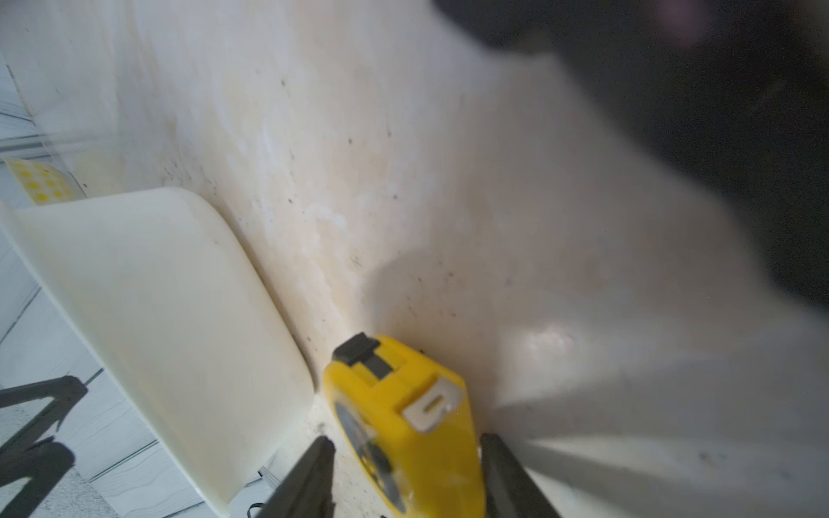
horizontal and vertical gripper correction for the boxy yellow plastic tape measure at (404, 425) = Left 0.2 cm, up 2.9 cm
